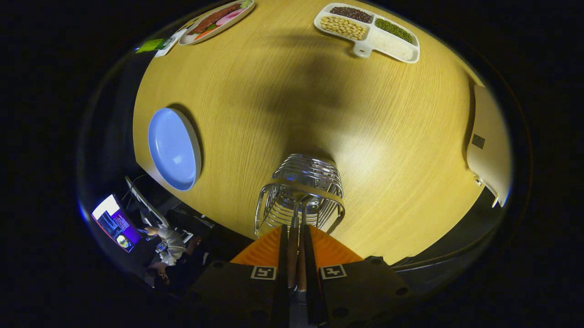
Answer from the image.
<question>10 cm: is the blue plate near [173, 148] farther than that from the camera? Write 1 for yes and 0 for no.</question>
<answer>1</answer>
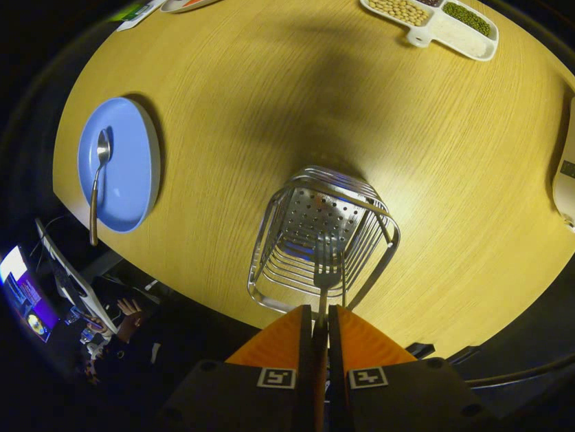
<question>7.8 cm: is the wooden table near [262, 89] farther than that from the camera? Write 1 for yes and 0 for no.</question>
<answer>1</answer>
